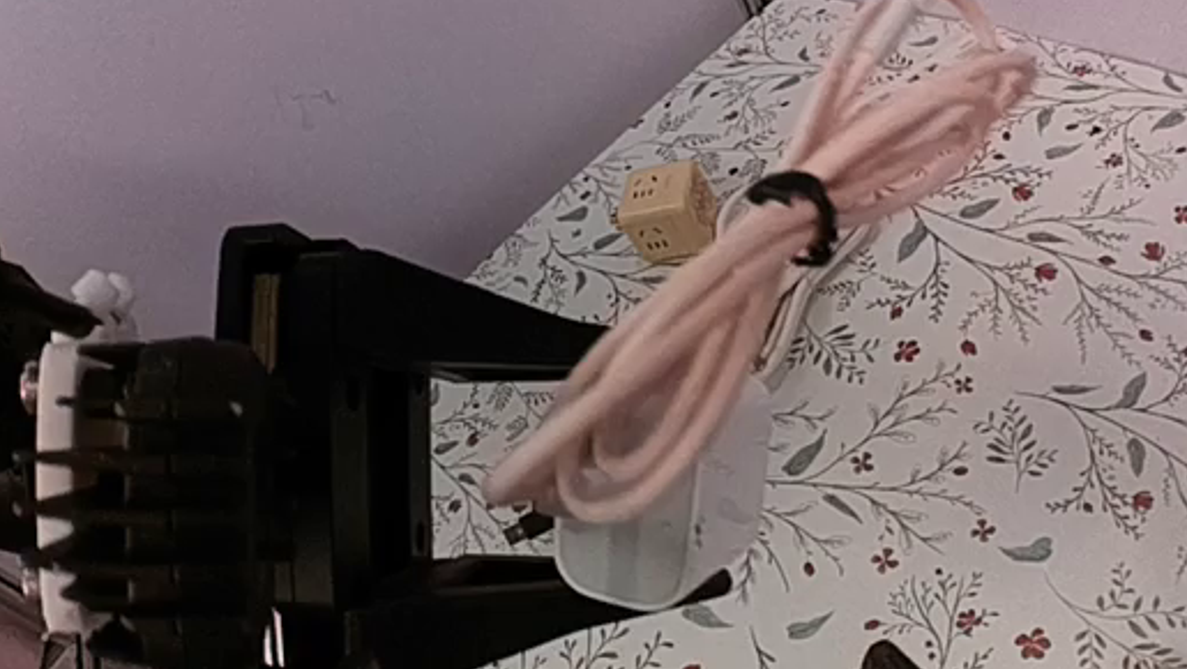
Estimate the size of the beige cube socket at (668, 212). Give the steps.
Physical span ≈ 7.7 cm
Endpoints: (619, 221), (714, 205)
Span in the image = √((714 - 619)² + (221 - 205)²) = 96 px
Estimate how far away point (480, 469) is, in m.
0.559
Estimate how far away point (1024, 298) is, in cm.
44.0
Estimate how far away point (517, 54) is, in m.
0.729
